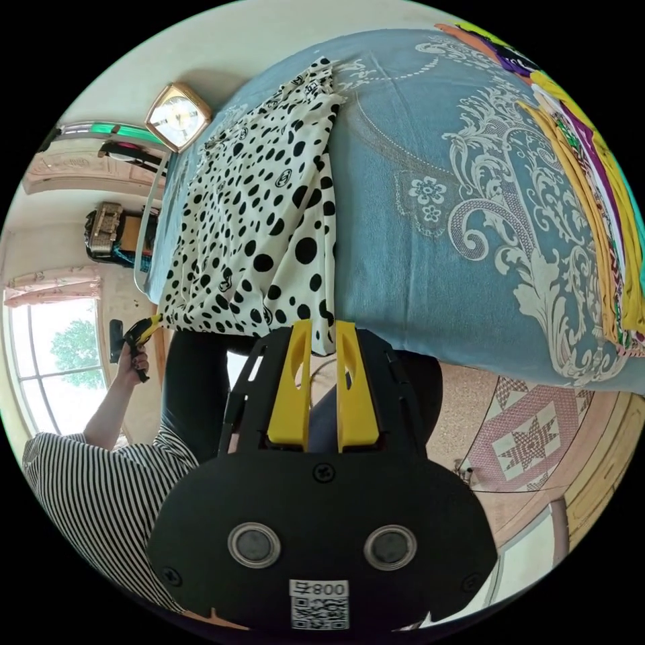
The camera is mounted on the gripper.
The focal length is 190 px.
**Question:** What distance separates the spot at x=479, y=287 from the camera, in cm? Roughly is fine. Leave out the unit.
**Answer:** 14

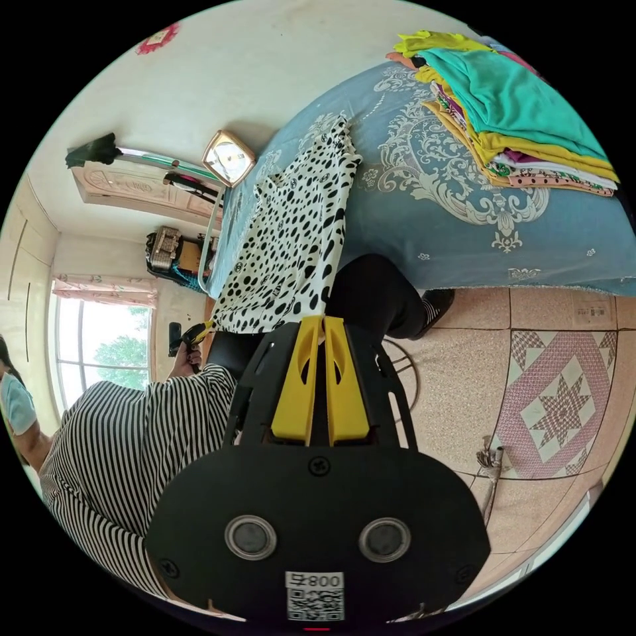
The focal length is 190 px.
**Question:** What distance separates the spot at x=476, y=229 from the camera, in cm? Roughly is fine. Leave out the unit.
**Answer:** 21

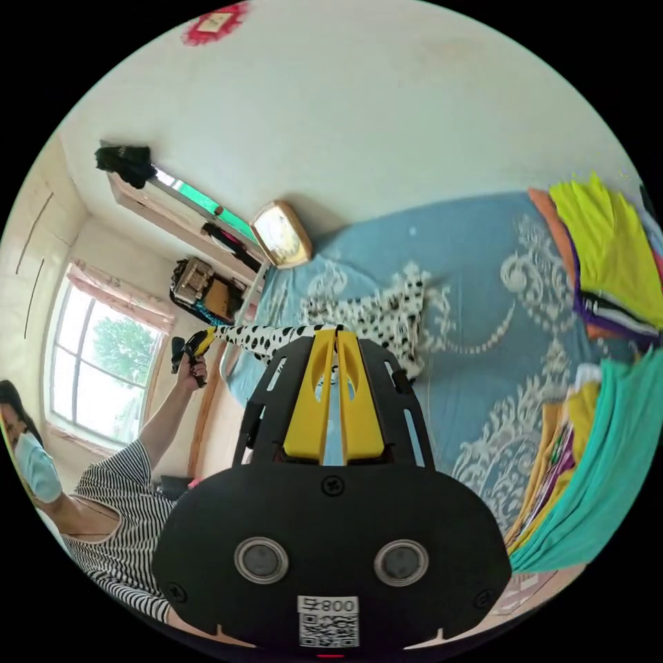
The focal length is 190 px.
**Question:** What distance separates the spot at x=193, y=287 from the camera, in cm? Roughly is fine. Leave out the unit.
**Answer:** 190

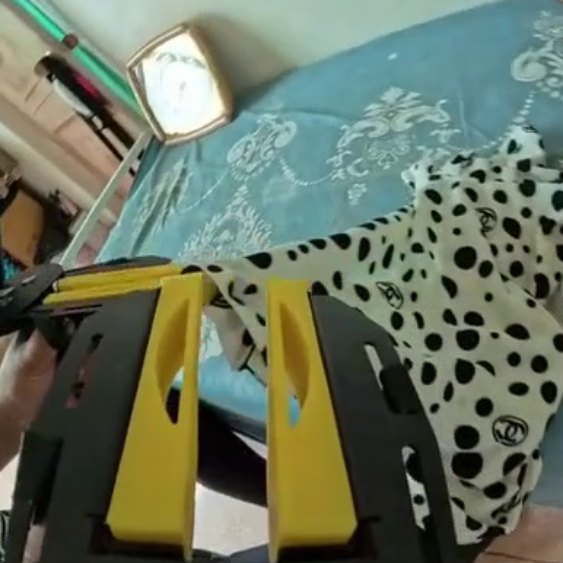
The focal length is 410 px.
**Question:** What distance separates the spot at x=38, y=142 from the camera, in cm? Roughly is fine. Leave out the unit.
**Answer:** 208

